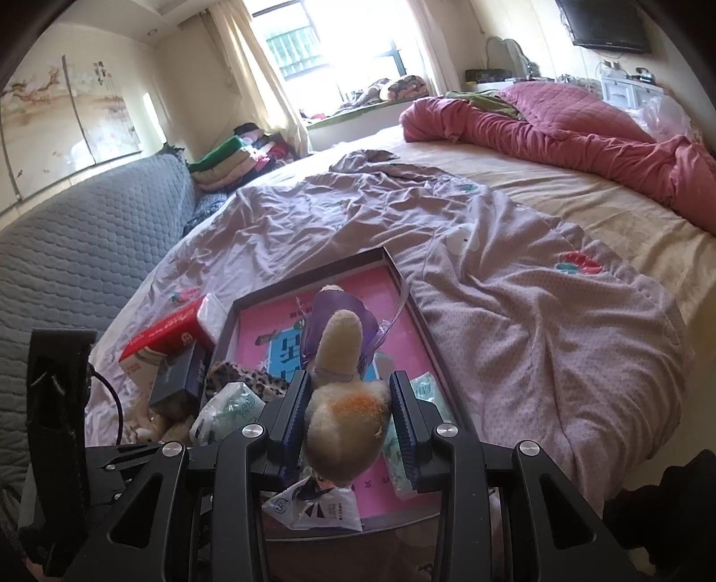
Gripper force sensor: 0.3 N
Operator: Is it the point at <369, 73> or the point at <182, 252> that's farther from the camera?
Robot: point at <369, 73>
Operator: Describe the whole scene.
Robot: A black gripper holds a soft, cream and orange plush-like item above an open box with a pink interior, on a rumpled bed. Other small items lie in and beside the box, and a pink quilt is bunched up further back. Behind the bed are a bright window with pale curtains, a pile of folded fabrics and a wall-mounted TV.
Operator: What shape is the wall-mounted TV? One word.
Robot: Rectangular
Operator: Depth difference? the pink quilt seen at <560, 130> vs. the spot seen at <345, 403>. (Unit: centimetres) Leave out the unit.
Robot: 31.7
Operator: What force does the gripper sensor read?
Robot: The gripper force sensor reads 0.3 N.
Operator: Please report the distance between the lens and the point at <164, 227>. (Unit: centimetres) Leave out the unit.
Robot: 113.7
Operator: How far away does the point at <388, 106> sit from the point where this was shot, in centimetres? Leave out the unit.
Robot: 239.3
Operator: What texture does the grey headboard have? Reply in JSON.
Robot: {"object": "grey headboard", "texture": "quilted"}
